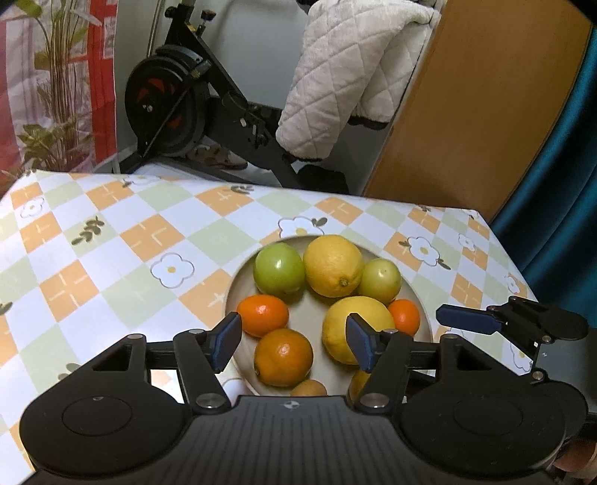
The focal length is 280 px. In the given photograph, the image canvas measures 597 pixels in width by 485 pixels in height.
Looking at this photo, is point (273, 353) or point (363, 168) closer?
point (273, 353)

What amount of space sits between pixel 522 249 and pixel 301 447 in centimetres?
68.8

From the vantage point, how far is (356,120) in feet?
2.240

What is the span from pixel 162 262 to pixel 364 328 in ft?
0.701

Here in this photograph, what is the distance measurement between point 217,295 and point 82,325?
134 millimetres

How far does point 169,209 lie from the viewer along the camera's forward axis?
1.015 ft

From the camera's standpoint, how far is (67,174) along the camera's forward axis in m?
0.315

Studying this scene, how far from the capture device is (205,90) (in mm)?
875

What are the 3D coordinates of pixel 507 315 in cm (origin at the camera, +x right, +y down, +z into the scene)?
(15.6, 4.6, 15.4)

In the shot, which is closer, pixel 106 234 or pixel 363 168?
pixel 106 234

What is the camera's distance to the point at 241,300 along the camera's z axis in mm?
221

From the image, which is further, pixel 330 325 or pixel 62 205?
pixel 62 205

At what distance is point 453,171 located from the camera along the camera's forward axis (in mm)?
509

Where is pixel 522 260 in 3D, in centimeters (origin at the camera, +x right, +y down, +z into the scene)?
(53.4, 1.7, 48.3)

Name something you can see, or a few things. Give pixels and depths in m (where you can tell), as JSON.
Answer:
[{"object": "white quilted cover", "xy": [343, 74], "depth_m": 0.543}, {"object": "wooden panel", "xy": [477, 111], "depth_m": 0.405}, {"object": "orange", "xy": [283, 356], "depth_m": 0.180}, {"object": "teal curtain", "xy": [560, 186]}, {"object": "exercise bike", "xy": [179, 101], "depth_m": 0.889}, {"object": "tablecloth", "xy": [112, 254], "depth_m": 0.247}]

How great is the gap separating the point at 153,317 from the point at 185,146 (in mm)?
1029

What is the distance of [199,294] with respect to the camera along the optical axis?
0.246m

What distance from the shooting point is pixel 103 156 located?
793mm
